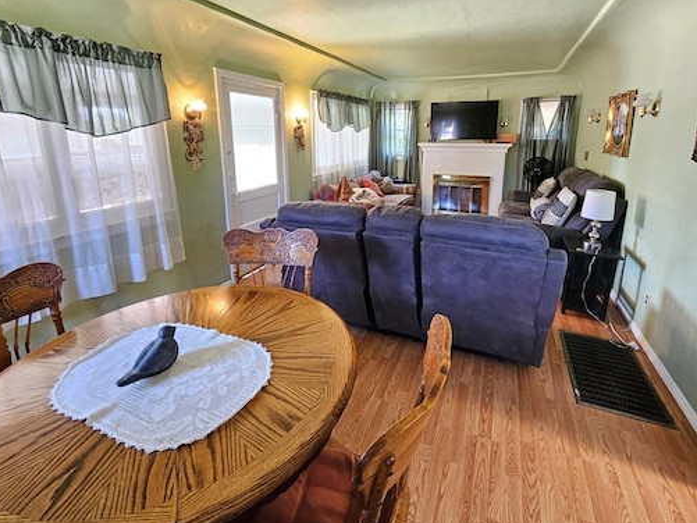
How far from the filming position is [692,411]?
6.52 ft

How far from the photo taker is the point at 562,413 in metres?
2.09

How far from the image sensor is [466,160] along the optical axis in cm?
670

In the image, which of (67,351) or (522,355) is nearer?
(67,351)

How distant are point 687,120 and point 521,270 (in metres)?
1.46

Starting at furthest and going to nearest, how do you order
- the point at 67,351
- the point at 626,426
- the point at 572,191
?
the point at 572,191 > the point at 626,426 > the point at 67,351

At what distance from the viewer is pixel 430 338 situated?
103cm

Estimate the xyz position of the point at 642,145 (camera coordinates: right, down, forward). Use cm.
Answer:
(236, -93, 312)

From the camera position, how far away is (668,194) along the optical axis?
2.52 m

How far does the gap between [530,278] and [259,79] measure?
11.4 feet

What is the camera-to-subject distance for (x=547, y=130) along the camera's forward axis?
6.34 m

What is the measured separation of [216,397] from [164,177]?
2.47 meters

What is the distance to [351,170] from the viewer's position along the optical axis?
6802 mm

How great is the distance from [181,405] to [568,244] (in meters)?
3.16

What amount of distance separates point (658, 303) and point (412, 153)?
5.44 metres

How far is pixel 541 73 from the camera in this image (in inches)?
240

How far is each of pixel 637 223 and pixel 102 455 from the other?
363 centimetres

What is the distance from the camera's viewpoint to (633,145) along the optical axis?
3336mm

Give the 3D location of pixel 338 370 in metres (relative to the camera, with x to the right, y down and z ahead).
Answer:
(-0.03, 0.31, 1.15)

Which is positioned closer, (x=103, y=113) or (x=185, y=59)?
(x=103, y=113)

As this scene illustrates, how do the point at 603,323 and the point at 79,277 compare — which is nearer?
the point at 79,277

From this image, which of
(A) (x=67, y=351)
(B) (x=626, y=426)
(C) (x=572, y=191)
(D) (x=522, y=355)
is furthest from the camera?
(C) (x=572, y=191)

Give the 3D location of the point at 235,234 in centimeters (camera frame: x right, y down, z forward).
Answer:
(-57, -14, 207)
